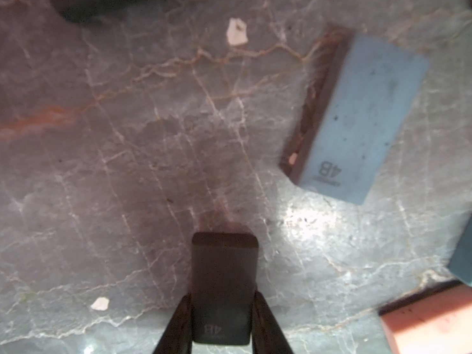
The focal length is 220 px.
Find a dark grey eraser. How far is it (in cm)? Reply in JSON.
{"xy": [376, 74], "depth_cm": 6.2}
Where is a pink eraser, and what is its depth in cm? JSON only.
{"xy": [458, 322], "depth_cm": 8.6}
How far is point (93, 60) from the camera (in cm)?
7.0
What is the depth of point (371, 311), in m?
0.097
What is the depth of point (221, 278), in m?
0.083
